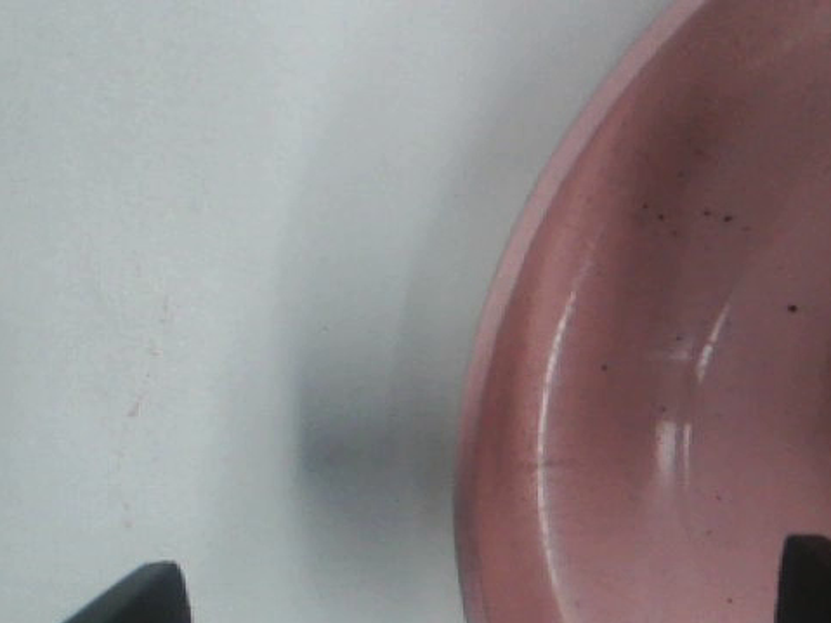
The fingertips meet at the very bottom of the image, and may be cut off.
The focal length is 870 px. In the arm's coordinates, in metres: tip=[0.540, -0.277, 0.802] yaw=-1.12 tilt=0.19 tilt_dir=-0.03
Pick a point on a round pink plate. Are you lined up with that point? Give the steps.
Round pink plate: pixel (759, 255)
Where the gripper would land: (456, 559)
Offset right in the image ≈ 0.051 m
Offset up in the image ≈ 0.049 m
Image right, in the arm's axes = (cos(yaw), sin(yaw)) = (cos(-1.12), sin(-1.12)) = (0.436, -0.900)
Image up, in the arm's axes = (-sin(yaw), cos(yaw)) = (0.900, 0.436)
Move = offset right * image right + offset up * image up = 0.051 * (0.436, -0.900) + 0.049 * (0.900, 0.436) = (0.066, -0.025) m
Goal = tip + move = (0.540, -0.277) + (0.066, -0.025) = (0.606, -0.302) m
Distance to move = sqrt(0.066^2 + (-0.025)^2) = 0.071 m
Lined up (within 0.02 m)? 0.071 >= 0.02, so no
